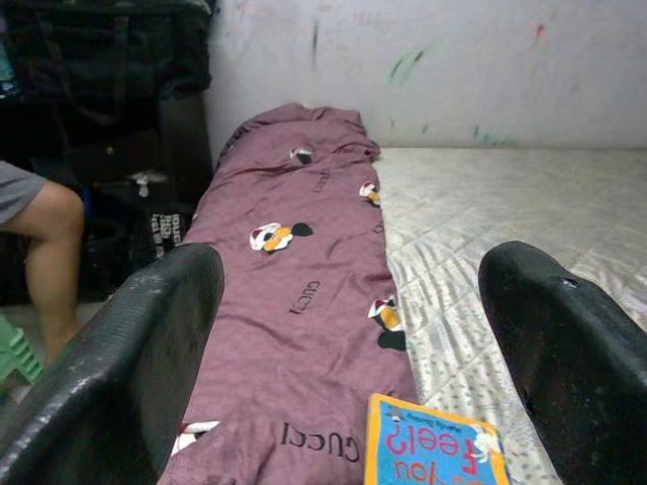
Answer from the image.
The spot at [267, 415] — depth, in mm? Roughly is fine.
456
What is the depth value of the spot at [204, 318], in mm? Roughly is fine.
91
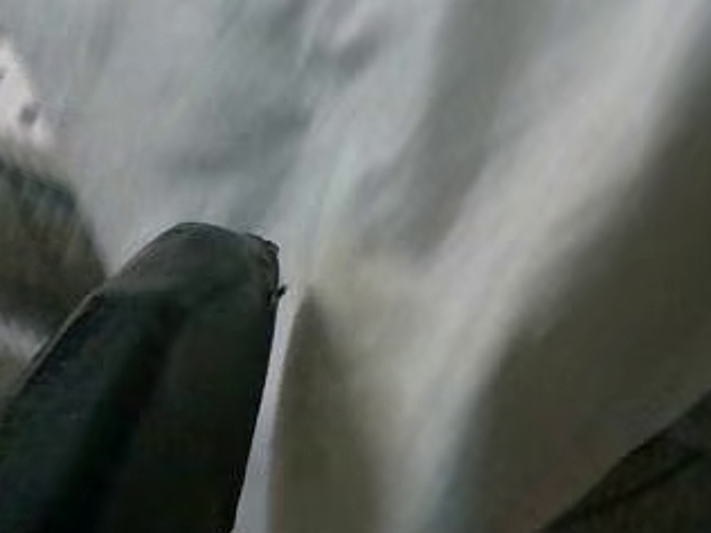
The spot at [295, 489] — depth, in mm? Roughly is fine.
100
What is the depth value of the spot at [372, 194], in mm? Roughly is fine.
104
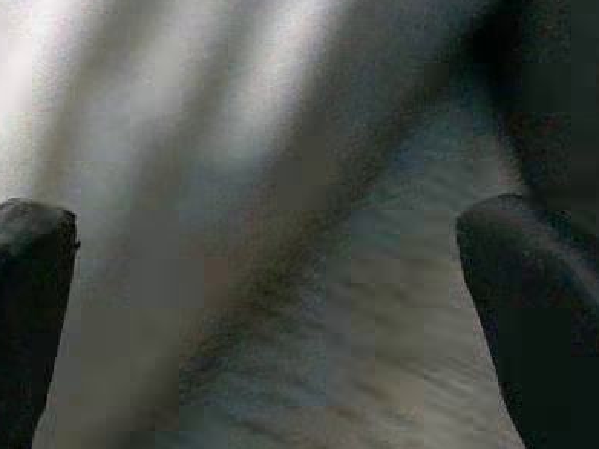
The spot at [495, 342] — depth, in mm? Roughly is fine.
97
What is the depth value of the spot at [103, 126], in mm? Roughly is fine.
147
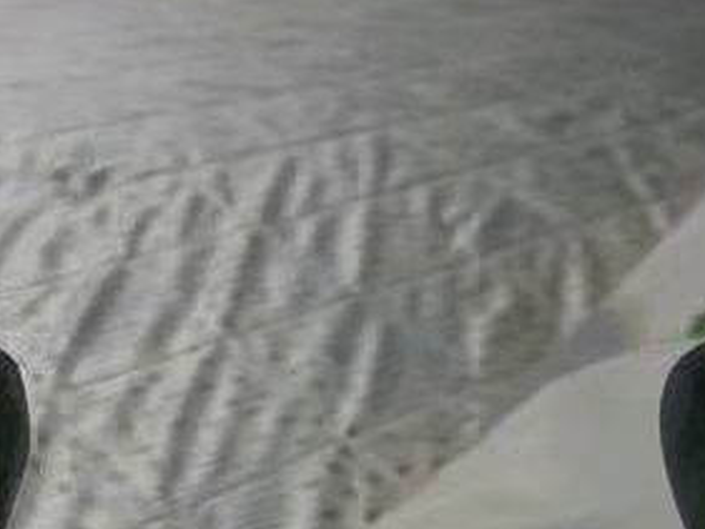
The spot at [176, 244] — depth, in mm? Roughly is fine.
624
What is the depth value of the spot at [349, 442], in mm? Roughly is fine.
481
